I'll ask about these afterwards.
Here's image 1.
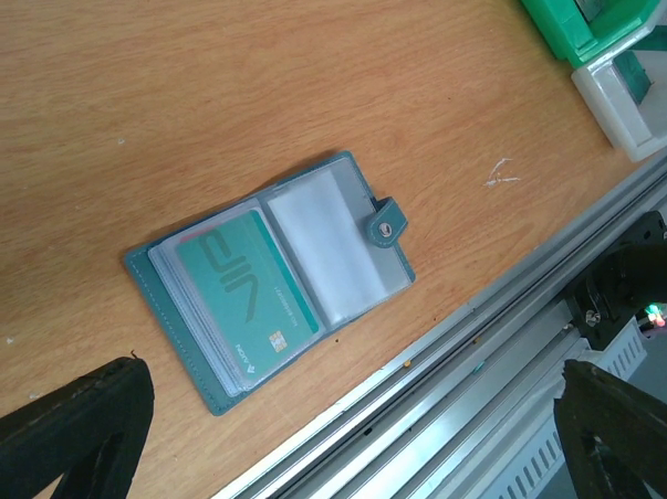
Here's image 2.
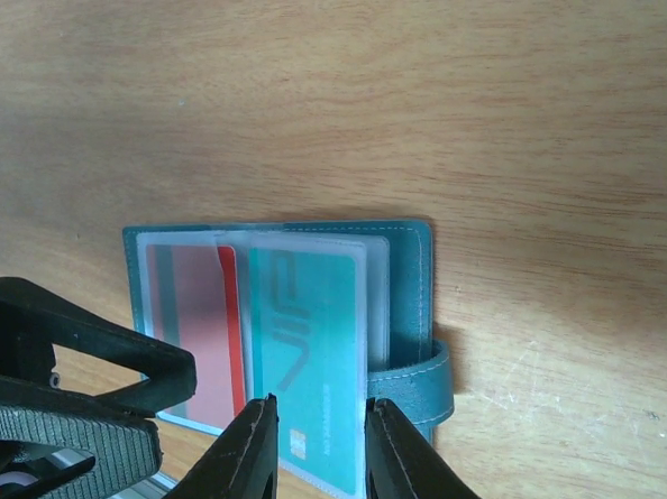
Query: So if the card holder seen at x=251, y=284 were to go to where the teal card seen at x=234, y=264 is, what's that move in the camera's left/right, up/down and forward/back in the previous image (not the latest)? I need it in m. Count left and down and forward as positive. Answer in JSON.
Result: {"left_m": 0.009, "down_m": -0.012, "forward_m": -0.003}
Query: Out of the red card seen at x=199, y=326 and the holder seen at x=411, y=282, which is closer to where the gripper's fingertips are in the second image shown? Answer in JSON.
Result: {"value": "holder"}
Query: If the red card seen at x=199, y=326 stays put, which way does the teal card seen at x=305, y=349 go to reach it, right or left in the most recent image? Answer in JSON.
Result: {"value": "left"}
